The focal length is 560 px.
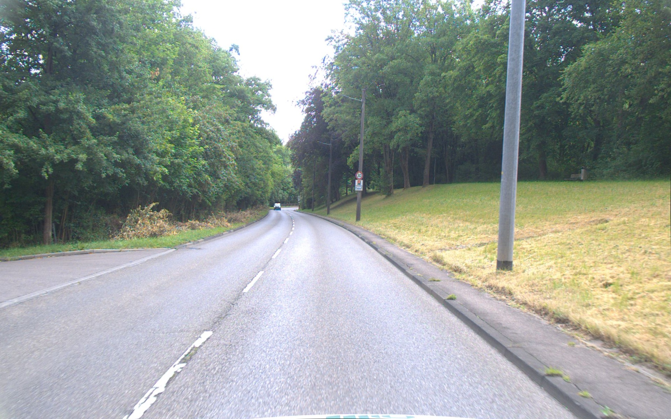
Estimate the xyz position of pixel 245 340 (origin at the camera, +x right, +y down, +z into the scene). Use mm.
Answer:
(-1080, 1459, 6399)

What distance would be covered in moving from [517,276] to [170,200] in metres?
25.4

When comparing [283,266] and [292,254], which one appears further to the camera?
[292,254]

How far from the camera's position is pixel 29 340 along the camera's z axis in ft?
21.1

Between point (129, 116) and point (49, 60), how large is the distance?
345 cm

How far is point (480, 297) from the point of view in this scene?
9019 mm

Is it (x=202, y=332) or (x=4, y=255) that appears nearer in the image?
(x=202, y=332)

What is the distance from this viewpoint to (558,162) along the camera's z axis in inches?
2017

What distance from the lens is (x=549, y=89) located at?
4034cm

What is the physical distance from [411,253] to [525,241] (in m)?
3.69

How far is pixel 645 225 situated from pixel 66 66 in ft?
62.0

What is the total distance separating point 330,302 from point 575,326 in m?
3.66

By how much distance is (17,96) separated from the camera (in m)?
17.1

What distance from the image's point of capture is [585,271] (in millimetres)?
9920

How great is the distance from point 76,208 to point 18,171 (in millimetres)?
7108

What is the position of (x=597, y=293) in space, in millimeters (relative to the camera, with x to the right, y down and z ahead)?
(3796, 1235, 8345)

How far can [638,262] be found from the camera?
10113mm

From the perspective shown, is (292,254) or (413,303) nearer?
(413,303)

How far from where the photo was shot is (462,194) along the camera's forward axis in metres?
39.9

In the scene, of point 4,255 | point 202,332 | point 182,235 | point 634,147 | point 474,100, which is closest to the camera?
point 202,332

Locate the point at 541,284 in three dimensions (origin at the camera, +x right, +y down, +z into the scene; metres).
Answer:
(3.36, 1.25, 9.44)

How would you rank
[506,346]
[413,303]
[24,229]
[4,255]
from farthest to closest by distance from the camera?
[24,229], [4,255], [413,303], [506,346]

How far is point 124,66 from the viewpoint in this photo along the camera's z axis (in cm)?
1944
